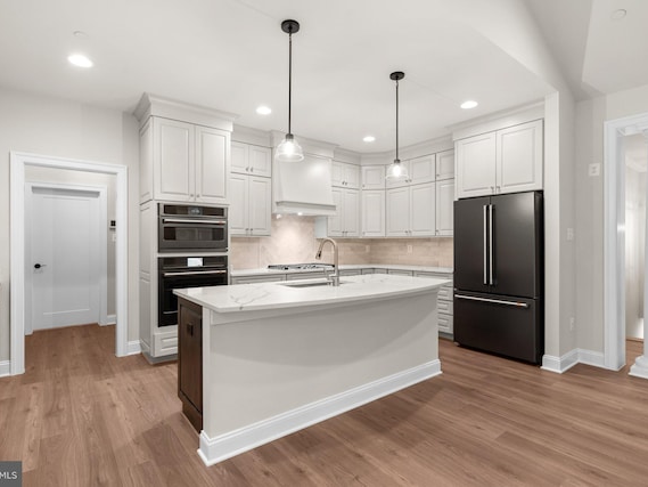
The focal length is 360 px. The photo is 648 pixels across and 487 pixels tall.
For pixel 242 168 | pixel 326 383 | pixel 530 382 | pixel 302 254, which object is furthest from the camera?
pixel 302 254

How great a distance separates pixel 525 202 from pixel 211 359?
3368 millimetres

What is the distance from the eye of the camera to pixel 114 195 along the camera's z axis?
5.59 m

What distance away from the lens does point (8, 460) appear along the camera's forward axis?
1.99 meters

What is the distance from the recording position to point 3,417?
2447mm

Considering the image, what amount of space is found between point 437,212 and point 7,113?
4.99 metres

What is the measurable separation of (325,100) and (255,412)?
2968mm

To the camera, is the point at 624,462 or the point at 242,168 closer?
the point at 624,462

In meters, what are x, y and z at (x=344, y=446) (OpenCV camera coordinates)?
(0.12, 1.25, 2.22)

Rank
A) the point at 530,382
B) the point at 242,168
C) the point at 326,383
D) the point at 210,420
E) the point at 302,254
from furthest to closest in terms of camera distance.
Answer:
the point at 302,254 → the point at 242,168 → the point at 530,382 → the point at 326,383 → the point at 210,420

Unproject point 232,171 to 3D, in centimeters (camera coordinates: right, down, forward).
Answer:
(-116, -91, 447)

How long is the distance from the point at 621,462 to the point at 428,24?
2.93m

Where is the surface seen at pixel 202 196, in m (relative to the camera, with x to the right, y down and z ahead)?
(-1.35, -0.52, 3.89)

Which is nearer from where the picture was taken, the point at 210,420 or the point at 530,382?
the point at 210,420

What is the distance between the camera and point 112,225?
5.55m

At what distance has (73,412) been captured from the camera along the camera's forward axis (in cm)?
257

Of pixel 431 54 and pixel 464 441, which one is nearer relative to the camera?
pixel 464 441

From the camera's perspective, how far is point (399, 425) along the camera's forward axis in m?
2.50

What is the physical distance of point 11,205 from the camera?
10.7 ft

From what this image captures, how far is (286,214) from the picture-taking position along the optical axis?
5.38 meters

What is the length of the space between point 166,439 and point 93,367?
184 cm

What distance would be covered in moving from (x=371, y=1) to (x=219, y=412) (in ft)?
8.64

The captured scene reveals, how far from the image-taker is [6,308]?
10.7ft
